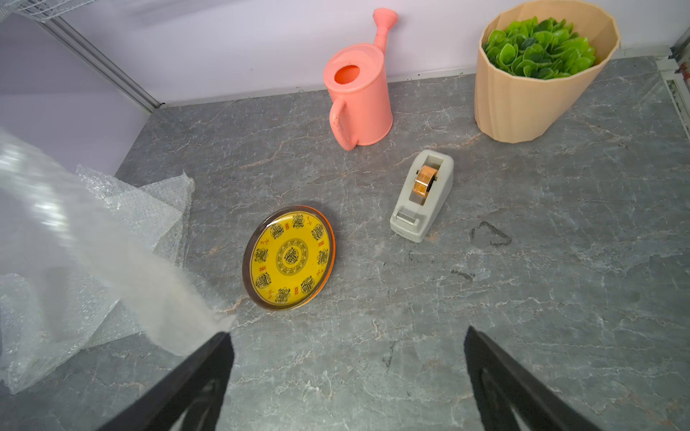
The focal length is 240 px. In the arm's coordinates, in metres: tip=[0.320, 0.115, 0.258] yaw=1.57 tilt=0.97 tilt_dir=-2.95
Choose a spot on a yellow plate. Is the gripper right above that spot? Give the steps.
Yellow plate: at (288, 257)
Where the gripper would land: (396, 348)
Error right in the picture: about -0.153 m
Error up in the picture: about 0.117 m
Picture right, in the arm's axes = (cos(yaw), sin(yaw)) = (cos(1.57), sin(1.57)) = (0.001, 1.000)
Picture up, in the arm's axes = (-sin(yaw), cos(yaw)) = (-1.000, 0.001)
Move = error right * picture right + error up * picture up = -0.153 * (0.001, 1.000) + 0.117 * (-1.000, 0.001) = (-0.117, -0.153) m
Target = tip + move = (0.320, 0.115) + (-0.117, -0.153) = (0.203, -0.038) m
Length of the move = sqrt((-0.117)^2 + (-0.153)^2) = 0.193 m
Lined up (within 0.02 m)? 0.193 >= 0.02, so no
